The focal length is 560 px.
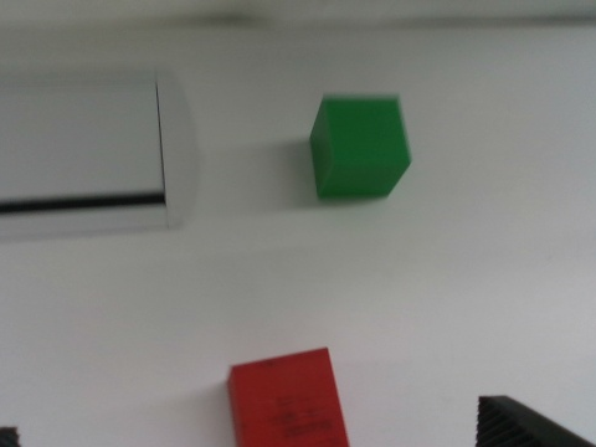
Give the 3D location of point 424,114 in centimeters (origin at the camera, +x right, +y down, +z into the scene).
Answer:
(9.5, -8.2, 42.7)

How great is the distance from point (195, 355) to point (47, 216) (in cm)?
13.0

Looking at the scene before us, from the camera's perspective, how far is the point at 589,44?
0.457 meters

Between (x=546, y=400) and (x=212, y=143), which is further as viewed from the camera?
(x=212, y=143)

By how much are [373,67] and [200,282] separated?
0.711 feet

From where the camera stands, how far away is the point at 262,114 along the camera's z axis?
411 millimetres

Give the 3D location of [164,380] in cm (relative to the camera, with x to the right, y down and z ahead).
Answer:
(-7.7, 9.1, 32.6)

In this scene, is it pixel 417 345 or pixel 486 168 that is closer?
pixel 417 345

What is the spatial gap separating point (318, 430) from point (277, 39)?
297mm

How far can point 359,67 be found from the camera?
1.438 feet

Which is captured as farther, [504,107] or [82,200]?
[504,107]

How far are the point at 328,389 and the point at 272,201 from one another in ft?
0.486

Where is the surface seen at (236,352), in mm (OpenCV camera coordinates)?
(-37, 78, 339)

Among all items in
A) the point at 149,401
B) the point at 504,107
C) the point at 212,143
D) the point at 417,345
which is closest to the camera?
the point at 149,401

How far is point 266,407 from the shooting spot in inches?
10.56

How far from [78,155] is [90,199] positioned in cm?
3.4

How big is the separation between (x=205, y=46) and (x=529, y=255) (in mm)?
280

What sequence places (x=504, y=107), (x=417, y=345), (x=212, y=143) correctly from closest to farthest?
(x=417, y=345) → (x=212, y=143) → (x=504, y=107)

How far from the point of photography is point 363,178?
36.6cm

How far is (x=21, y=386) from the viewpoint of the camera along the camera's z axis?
315 millimetres

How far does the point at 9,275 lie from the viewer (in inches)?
13.37

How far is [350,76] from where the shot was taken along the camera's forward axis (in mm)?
434

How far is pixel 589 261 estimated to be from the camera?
0.387 metres
